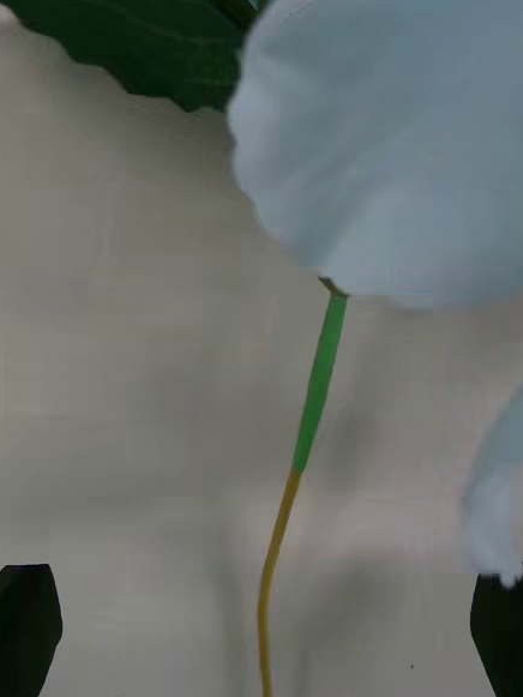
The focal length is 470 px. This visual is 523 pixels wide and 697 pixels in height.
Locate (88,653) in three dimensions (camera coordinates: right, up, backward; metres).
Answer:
(-0.054, -0.096, -0.147)

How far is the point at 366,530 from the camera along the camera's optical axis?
5.37 inches

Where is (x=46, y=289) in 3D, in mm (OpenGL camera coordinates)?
(-59, 16, -128)

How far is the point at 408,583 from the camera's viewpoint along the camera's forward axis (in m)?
0.139

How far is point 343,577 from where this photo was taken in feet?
0.456

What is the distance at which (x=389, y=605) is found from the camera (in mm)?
140

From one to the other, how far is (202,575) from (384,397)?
0.248 feet

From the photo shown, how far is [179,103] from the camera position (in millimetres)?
120

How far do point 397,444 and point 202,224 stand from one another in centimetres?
8.0

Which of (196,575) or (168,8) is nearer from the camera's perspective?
(168,8)

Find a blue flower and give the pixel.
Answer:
(391,127)

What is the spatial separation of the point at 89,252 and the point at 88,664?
128 millimetres

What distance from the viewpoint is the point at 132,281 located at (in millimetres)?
127

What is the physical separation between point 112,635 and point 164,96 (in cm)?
15.8

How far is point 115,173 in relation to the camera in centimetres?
12.3

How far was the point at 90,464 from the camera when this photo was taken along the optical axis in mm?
136
